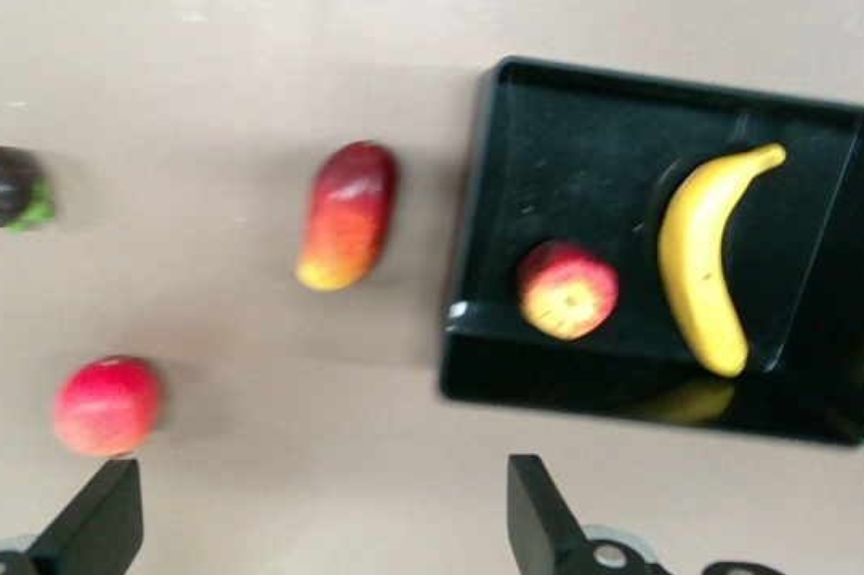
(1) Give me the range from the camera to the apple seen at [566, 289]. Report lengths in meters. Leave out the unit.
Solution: 0.456
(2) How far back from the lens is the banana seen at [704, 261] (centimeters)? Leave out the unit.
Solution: 47.7
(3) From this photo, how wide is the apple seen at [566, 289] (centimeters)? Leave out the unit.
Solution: 7.7
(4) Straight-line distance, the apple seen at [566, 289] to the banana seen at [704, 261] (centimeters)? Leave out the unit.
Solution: 11.8
